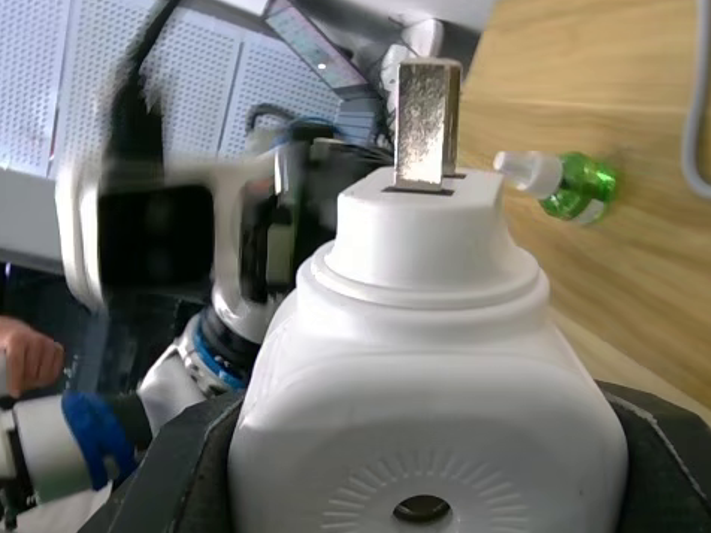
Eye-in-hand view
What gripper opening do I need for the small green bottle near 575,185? 36 mm
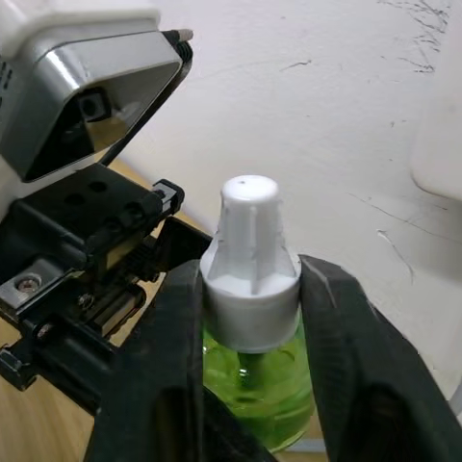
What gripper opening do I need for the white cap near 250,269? 24 mm
